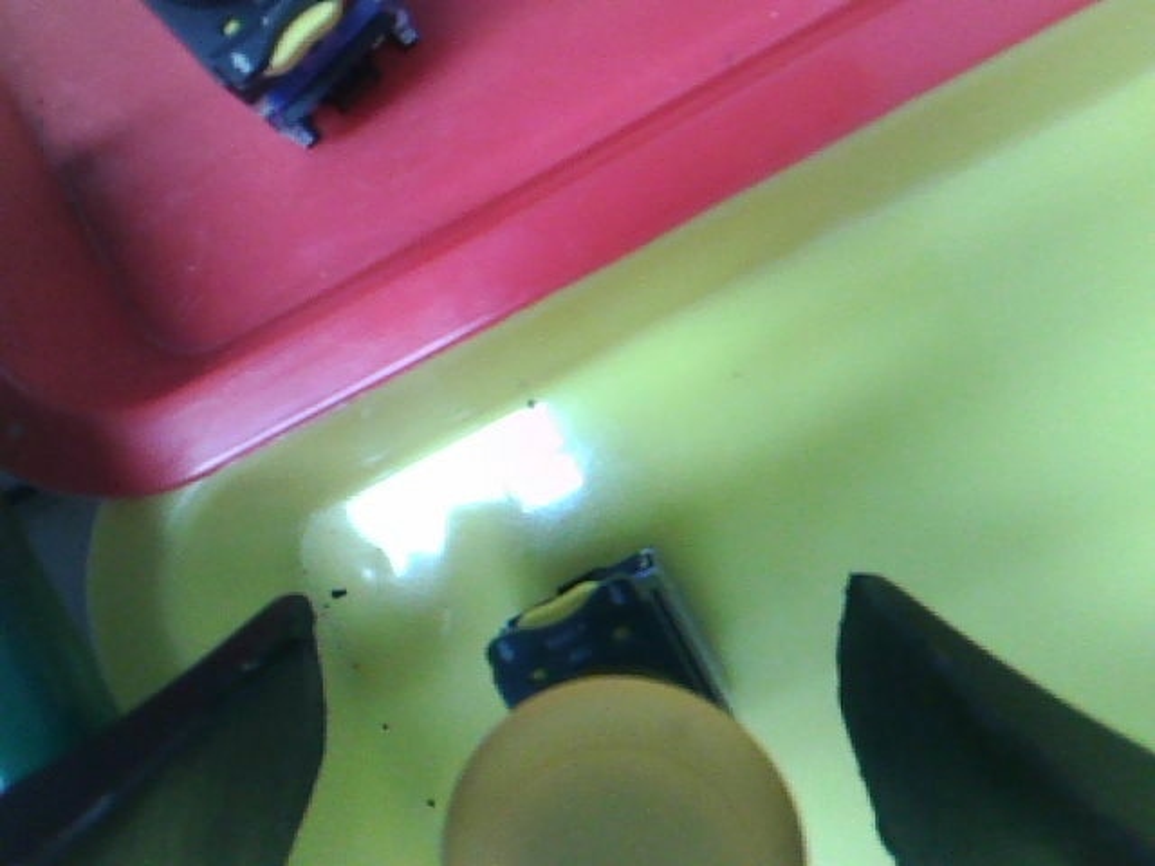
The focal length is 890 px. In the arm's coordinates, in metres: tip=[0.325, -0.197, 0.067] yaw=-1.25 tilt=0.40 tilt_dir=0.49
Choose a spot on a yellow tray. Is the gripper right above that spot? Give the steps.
Yellow tray: at (879, 365)
Going straight down, the gripper lands at: (594, 655)
Error right in the picture ≈ 0.051 m
Error up in the picture ≈ 0.041 m
Picture right, in the arm's axes = (cos(yaw), sin(yaw)) = (cos(-1.25), sin(-1.25)) = (0.315, -0.949)
Picture up, in the arm's axes = (-sin(yaw), cos(yaw)) = (0.949, 0.315)
Move = error right × picture right + error up × picture up = 0.051 × (0.315, -0.949) + 0.041 × (0.949, 0.315) = (0.055, -0.035) m
Target = tip + move = (0.325, -0.197) + (0.055, -0.035) = (0.380, -0.232) m
Distance to move = √(0.055² + (-0.035)²) = 0.065 m
Lined up (within 0.02 m)? 0.065 ≥ 0.02, so no
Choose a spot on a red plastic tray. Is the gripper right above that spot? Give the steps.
Red plastic tray: at (210, 280)
Going straight down, the gripper lands at: (594, 655)
Error right in the picture ≈ -0.076 m
Error up in the picture ≈ 0.061 m
Picture right, in the arm's axes = (cos(yaw), sin(yaw)) = (cos(-1.25), sin(-1.25)) = (0.315, -0.949)
Picture up, in the arm's axes = (-sin(yaw), cos(yaw)) = (0.949, 0.315)
Move = error right × picture right + error up × picture up = -0.076 × (0.315, -0.949) + 0.061 × (0.949, 0.315) = (0.034, 0.091) m
Target = tip + move = (0.325, -0.197) + (0.034, 0.091) = (0.359, -0.106) m
Distance to move = √(0.034² + 0.091²) = 0.097 m
Lined up (within 0.02 m)? 0.097 ≥ 0.02, so no
